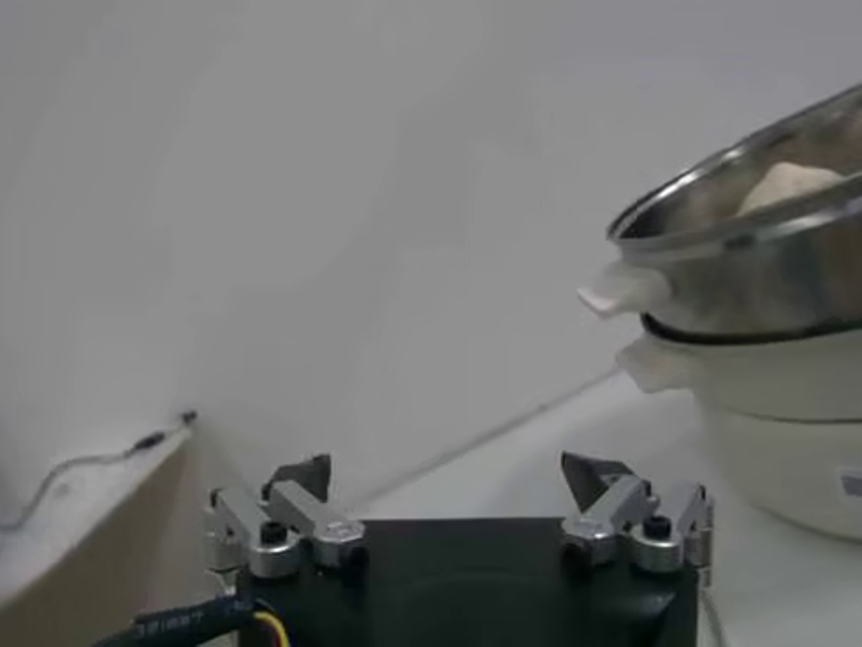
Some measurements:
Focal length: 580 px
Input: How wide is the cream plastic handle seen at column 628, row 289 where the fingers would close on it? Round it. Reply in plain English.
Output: The width of the cream plastic handle seen at column 628, row 289 is 0.06 m.
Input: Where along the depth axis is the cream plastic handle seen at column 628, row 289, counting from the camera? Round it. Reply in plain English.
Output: The cream plastic handle seen at column 628, row 289 appears at a camera distance of 0.36 m.
